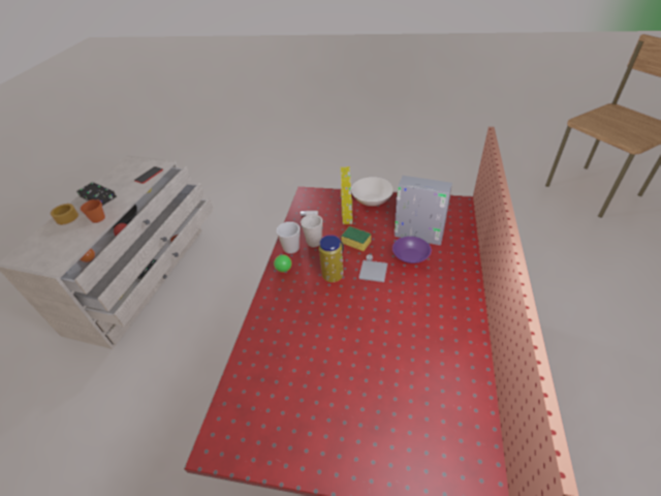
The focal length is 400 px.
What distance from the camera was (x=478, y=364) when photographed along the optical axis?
1071 mm

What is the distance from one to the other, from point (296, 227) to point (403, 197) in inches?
14.95

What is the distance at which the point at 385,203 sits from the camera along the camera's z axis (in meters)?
1.60

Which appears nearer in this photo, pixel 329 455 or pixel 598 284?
pixel 329 455

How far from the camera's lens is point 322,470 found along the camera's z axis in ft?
2.97

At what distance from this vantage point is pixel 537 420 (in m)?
0.72

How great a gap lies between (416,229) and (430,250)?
0.315 feet

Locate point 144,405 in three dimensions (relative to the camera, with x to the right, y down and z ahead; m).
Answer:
(-0.803, 0.679, 1.726)

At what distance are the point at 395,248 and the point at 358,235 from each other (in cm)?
13.6

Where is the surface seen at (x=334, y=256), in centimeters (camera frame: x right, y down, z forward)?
(1.1, 2.7, 122.8)

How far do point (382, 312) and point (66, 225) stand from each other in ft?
5.01

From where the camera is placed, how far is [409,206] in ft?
4.39

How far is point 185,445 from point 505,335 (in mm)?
1311

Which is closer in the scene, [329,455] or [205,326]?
[329,455]

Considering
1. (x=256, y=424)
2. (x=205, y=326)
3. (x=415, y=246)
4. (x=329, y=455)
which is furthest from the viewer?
(x=205, y=326)

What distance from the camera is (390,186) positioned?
159.6 centimetres

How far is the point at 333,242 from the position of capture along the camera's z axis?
1225mm

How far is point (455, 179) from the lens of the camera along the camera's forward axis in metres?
2.78

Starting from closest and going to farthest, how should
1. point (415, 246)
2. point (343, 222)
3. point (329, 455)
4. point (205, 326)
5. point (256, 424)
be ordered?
1. point (329, 455)
2. point (256, 424)
3. point (415, 246)
4. point (343, 222)
5. point (205, 326)

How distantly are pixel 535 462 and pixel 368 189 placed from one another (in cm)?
114.1

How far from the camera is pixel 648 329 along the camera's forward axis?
1843 mm

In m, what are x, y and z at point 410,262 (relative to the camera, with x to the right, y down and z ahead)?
(0.263, 0.049, 1.316)

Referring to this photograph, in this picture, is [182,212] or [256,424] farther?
[182,212]
